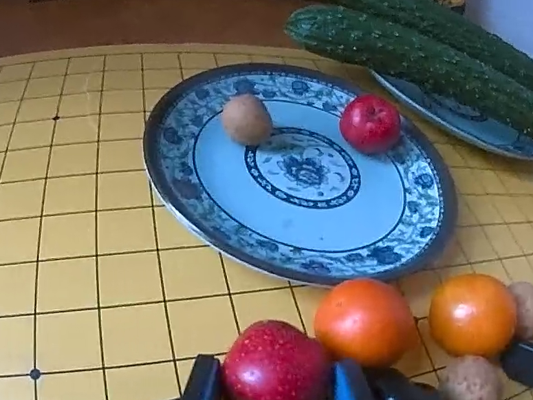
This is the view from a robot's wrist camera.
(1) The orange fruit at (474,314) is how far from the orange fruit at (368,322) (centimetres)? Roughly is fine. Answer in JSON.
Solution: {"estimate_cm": 5}
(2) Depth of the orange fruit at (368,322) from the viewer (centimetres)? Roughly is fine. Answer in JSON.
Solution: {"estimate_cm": 12}
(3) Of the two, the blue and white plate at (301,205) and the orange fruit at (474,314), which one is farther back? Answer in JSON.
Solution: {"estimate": "blue and white plate"}
